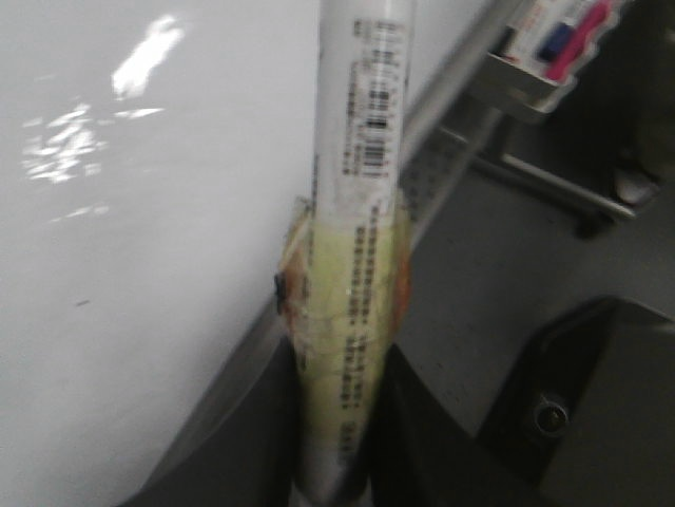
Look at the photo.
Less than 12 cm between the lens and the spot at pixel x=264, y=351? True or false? false
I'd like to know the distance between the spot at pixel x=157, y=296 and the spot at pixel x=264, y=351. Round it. I'd say 6 cm.
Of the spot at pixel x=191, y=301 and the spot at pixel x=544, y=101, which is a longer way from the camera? Looks like the spot at pixel x=544, y=101.
